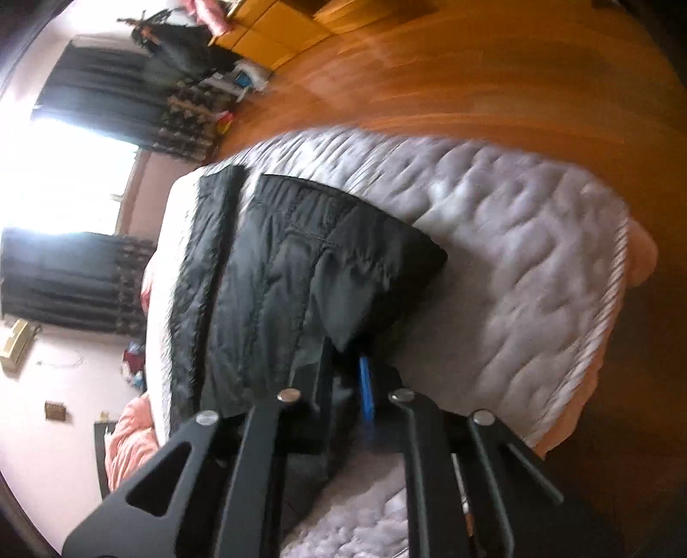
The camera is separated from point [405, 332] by 0.134 metres.
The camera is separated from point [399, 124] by 0.784 metres.
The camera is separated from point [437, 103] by 0.681 metres.
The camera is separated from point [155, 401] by 0.945 metres.
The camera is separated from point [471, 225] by 0.119 metres.
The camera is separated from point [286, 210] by 0.164 metres.
